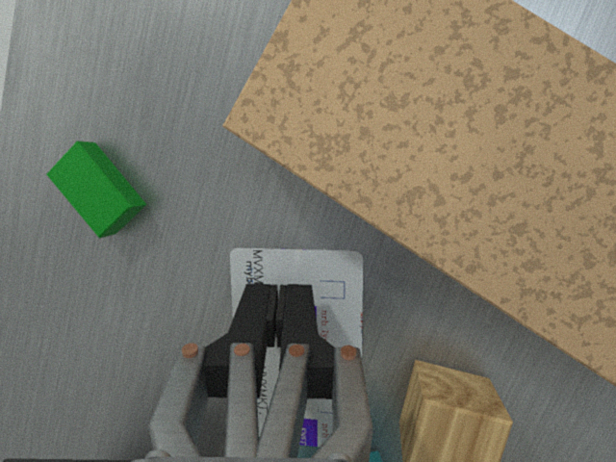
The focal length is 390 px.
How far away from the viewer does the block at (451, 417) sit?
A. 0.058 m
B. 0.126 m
B
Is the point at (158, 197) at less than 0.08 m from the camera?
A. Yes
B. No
B
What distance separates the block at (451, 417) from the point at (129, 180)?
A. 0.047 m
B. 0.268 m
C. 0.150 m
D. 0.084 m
C
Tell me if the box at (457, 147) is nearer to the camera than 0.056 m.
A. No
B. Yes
A
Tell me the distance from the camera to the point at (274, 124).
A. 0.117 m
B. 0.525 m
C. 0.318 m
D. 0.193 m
A
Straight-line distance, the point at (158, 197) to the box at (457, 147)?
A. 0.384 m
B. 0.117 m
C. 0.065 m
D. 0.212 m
B
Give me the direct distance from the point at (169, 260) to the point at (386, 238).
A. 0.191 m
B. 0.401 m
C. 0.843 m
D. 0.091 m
D
